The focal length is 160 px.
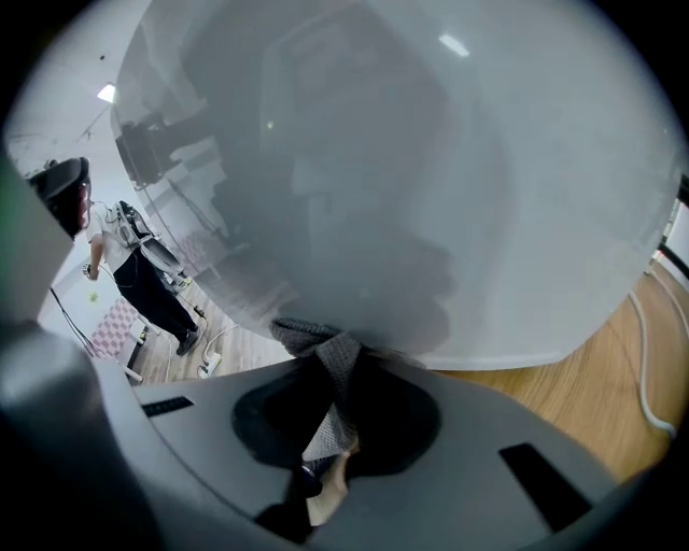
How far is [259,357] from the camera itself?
105.1 centimetres

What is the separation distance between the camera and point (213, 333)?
1334 mm

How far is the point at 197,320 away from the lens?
1.55 m

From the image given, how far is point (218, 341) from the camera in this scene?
1.24 meters

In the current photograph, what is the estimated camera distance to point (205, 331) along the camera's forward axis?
54.14 inches

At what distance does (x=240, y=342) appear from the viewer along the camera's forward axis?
1189mm

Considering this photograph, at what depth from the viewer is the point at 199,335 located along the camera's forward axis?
135.0cm
